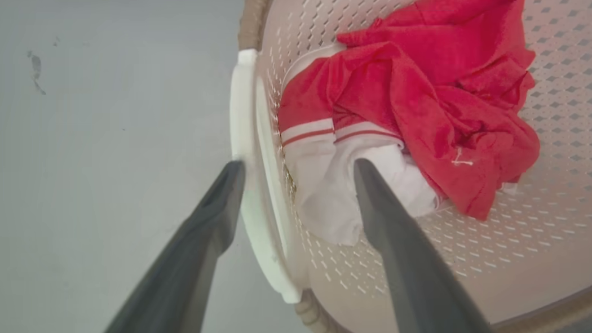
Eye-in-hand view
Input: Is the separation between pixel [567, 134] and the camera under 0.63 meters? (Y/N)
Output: Y.
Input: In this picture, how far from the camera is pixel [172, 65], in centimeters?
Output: Roughly 29 centimeters.
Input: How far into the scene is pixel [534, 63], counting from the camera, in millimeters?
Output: It's roughly 264 millimeters from the lens.
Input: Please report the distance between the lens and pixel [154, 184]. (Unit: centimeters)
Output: It's about 31 centimeters away.
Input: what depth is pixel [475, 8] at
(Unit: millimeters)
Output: Pixel [475, 8] sits about 221 millimeters away.
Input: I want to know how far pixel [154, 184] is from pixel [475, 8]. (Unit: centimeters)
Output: 36 centimeters
